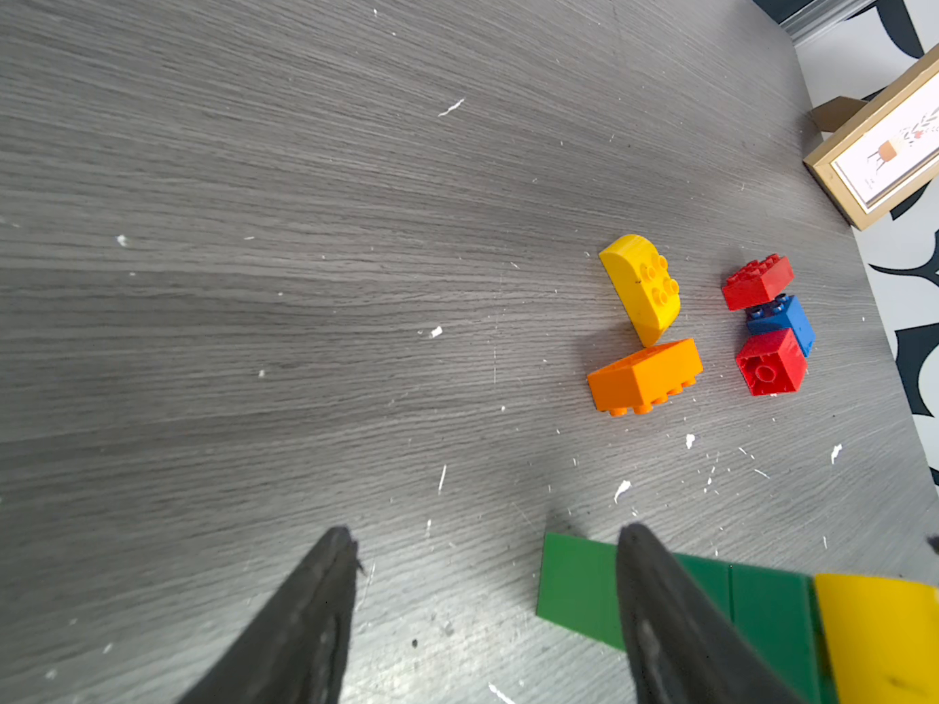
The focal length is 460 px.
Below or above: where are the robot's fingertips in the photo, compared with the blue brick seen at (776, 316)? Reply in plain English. In the photo, the robot's fingertips are below the blue brick seen at (776, 316).
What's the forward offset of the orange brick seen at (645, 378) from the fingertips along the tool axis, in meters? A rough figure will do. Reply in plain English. The axial distance from the jaws to the orange brick seen at (645, 378) is 0.12 m.
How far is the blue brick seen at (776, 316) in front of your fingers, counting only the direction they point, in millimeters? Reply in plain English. Along where the gripper points, the separation between its tips and the blue brick seen at (776, 316) is 253 mm.
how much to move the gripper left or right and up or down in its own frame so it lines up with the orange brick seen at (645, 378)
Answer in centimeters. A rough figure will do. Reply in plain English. In the end effector's frame, pointing the fingers straight at the orange brick seen at (645, 378) calls for a shift of 8 cm right and 5 cm down.
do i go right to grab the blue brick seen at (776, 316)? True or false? True
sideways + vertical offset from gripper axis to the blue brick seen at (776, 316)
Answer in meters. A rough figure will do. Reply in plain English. To center the blue brick seen at (776, 316) on the tool axis, the gripper moves 0.24 m right and 0.09 m down.
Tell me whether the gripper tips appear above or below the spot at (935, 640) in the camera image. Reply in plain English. The gripper tips appear above the spot at (935, 640) in the camera image.
